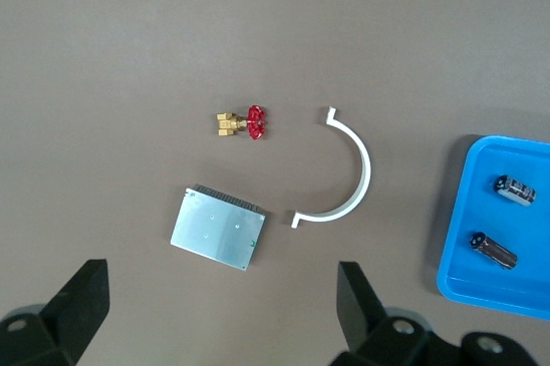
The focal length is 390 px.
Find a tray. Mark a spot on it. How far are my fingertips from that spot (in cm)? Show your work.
Where the fingertips would meet: at (222, 282), depth: about 16.4 cm
Tray: at (530, 289), depth: about 60.8 cm
Ahead = object depth - fingertip depth = 60.8 - 16.4 = 44.4 cm
Right of the fingertips: about 45.7 cm
Down from the fingertips: about 18.0 cm
Total distance = sqrt(ahead^2 + right^2 + down^2) = sqrt(44.4^2 + 45.7^2 + 18.0^2) = 66.2 cm
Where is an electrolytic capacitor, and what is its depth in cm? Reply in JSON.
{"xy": [481, 242], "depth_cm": 58.2}
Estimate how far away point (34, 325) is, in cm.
10.5
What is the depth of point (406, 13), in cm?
57.7
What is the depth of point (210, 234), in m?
0.613
